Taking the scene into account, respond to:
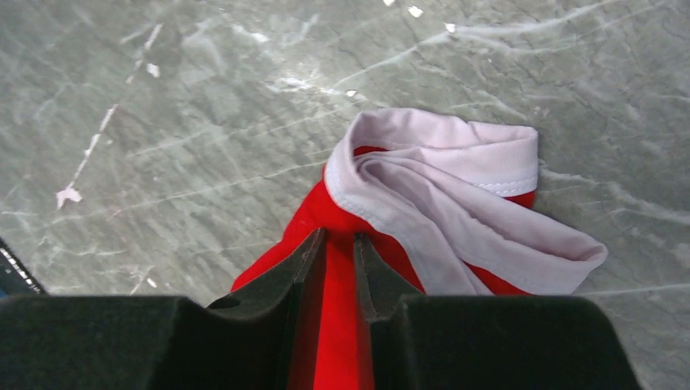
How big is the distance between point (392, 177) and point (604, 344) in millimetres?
104

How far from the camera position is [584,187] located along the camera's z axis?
0.121m

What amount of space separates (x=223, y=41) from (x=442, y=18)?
9.3cm

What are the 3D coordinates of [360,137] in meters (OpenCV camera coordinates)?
(0.004, -0.021, 0.132)

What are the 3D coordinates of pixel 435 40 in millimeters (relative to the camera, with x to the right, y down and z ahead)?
(29, -53, 122)

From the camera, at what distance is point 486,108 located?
0.123 m

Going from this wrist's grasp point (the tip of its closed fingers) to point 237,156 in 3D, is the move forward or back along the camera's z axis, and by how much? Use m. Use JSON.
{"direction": "forward", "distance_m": 0.023}

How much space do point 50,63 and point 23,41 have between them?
0.87 inches

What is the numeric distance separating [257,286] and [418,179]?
0.071m

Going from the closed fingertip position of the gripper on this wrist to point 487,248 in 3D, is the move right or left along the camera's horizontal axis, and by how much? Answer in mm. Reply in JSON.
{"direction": "right", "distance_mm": 56}

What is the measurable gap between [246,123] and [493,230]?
0.381 ft

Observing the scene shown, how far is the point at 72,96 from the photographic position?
0.666 feet

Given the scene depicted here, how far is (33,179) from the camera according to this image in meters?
0.248

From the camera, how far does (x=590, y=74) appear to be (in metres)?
0.109

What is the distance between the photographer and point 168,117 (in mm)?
180

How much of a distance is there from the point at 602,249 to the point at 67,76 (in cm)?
27.4

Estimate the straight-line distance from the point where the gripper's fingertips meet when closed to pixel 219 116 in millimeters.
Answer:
82

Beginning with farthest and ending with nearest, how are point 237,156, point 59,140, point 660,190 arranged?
1. point 59,140
2. point 237,156
3. point 660,190

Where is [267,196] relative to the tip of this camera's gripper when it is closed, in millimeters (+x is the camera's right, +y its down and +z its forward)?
(-36, -17, 25)

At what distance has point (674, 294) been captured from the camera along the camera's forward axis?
4.78 inches

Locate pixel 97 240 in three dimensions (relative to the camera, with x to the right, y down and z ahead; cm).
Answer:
(-17.8, 3.3, 24.5)

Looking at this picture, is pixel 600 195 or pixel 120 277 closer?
pixel 600 195

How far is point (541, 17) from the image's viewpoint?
10.9cm

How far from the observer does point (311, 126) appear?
0.498ft

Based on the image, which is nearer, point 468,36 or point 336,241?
point 468,36

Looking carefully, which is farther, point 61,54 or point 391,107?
point 61,54

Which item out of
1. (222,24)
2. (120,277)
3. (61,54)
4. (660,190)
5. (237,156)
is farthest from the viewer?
(120,277)
